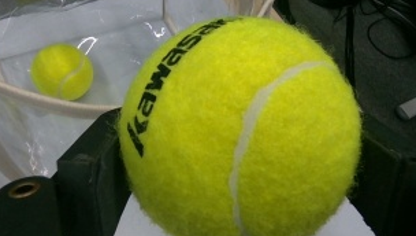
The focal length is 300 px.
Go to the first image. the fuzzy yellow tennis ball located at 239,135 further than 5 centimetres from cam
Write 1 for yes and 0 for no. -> 1
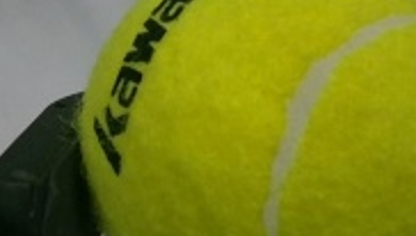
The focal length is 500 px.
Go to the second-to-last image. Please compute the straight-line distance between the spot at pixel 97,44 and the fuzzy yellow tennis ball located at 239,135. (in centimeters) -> 40.1 centimetres
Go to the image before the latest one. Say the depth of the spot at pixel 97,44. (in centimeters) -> 41.3 centimetres
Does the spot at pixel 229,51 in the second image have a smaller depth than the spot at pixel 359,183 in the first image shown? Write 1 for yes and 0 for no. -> 1
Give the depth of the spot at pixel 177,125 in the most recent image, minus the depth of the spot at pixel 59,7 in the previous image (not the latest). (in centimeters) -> -33.9 centimetres
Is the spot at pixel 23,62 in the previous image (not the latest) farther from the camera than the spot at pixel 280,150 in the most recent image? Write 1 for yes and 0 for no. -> 1
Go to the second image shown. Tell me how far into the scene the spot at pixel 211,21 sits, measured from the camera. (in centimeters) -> 6.7 centimetres
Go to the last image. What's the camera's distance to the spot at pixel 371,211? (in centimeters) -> 6.3 centimetres
